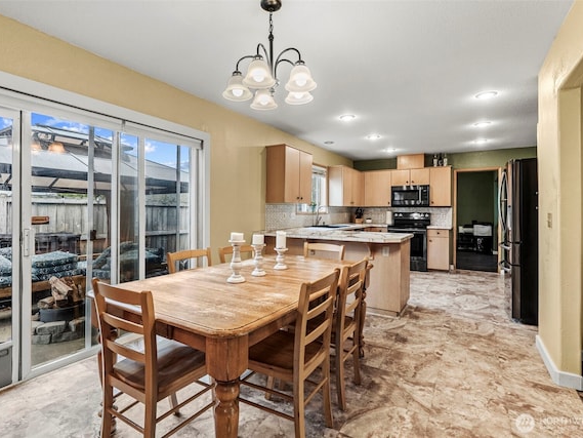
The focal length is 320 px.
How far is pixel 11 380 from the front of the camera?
2.12 metres

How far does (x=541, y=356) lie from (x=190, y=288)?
2906 millimetres

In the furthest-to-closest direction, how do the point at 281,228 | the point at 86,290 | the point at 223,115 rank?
the point at 281,228 → the point at 223,115 → the point at 86,290

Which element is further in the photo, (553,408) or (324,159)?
(324,159)

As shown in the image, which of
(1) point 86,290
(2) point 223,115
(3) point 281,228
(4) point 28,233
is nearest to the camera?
(4) point 28,233

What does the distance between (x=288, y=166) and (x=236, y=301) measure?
3147mm

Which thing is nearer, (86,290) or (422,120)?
(86,290)

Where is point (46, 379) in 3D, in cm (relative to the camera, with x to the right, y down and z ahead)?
(-177, 115, 223)

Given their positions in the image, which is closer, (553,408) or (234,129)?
(553,408)

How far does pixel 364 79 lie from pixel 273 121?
1.73 meters

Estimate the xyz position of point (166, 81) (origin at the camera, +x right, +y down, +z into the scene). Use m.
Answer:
(-1.21, -1.33, 3.02)

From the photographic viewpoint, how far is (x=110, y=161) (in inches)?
107

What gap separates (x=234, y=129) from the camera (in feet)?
13.0

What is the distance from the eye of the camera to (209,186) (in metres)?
3.57

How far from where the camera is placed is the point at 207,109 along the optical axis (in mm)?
3568

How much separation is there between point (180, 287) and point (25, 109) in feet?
5.53

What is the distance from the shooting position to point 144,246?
2993 mm

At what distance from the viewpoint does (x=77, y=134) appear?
2511 millimetres

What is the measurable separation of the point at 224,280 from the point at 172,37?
1.78 meters

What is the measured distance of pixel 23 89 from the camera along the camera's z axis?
2.07 meters

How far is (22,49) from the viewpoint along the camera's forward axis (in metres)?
2.08

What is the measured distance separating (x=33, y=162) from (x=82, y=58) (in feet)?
2.89

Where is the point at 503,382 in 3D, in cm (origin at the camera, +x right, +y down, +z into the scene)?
(151, 116, 231)
